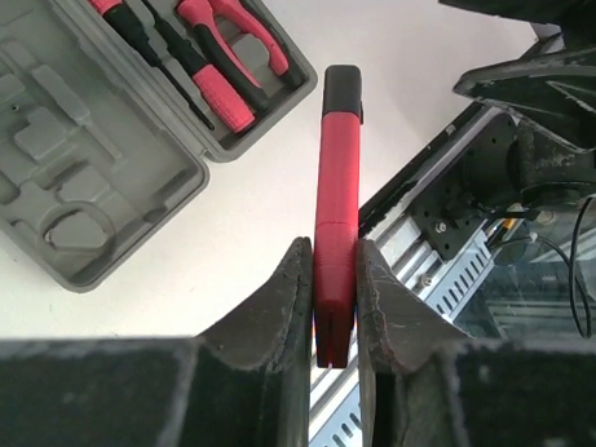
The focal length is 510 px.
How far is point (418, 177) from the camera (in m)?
0.503
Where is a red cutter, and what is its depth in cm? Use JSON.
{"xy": [339, 190], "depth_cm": 16.0}
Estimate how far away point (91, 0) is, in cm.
33.7
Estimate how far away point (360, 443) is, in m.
0.416
